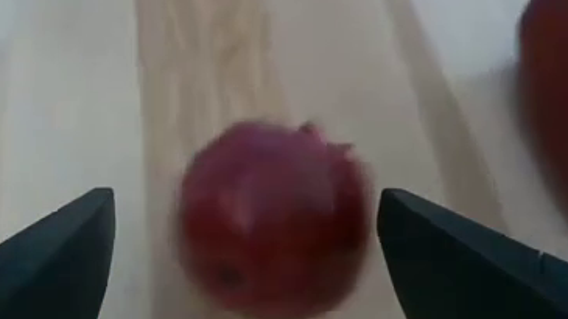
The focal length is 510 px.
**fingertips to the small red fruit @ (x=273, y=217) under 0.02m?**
Yes.

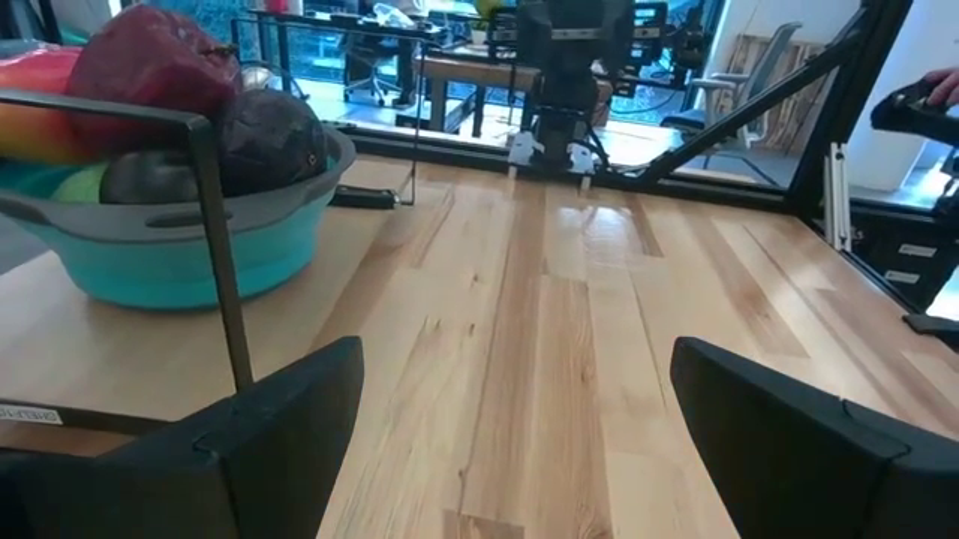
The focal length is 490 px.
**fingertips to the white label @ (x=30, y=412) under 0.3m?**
Yes.

